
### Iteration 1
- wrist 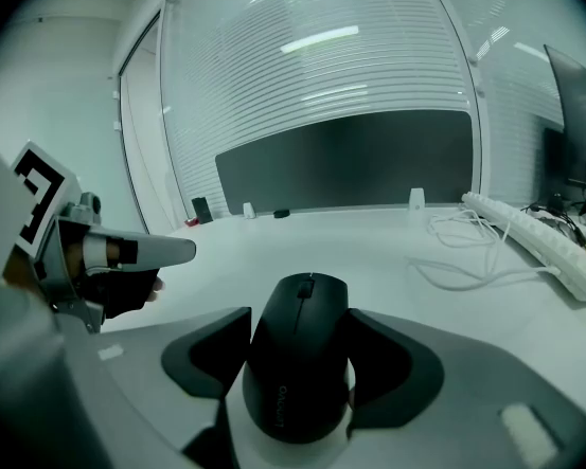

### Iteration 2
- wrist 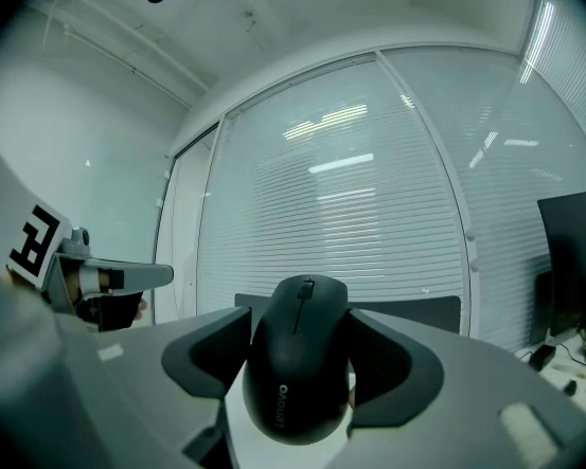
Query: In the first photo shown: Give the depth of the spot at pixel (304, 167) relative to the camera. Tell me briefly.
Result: 42.4 centimetres.
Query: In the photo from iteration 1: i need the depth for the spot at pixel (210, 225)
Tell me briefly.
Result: About 61.0 centimetres from the camera.
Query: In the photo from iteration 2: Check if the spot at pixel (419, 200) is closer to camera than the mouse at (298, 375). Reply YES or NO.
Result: NO
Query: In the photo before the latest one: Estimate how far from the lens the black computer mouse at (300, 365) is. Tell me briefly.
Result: Looks like 7.4 centimetres.
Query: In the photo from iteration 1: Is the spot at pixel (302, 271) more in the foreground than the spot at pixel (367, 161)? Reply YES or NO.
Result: YES
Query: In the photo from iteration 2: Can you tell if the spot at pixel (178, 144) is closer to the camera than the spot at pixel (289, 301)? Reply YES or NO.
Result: NO
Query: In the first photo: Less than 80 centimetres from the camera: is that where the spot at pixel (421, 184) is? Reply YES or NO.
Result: YES
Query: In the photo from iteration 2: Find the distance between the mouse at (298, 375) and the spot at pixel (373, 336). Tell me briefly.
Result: Somewhere around 4.8 centimetres.
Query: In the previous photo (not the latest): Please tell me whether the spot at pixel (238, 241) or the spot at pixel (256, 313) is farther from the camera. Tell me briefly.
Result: The spot at pixel (238, 241) is further away.
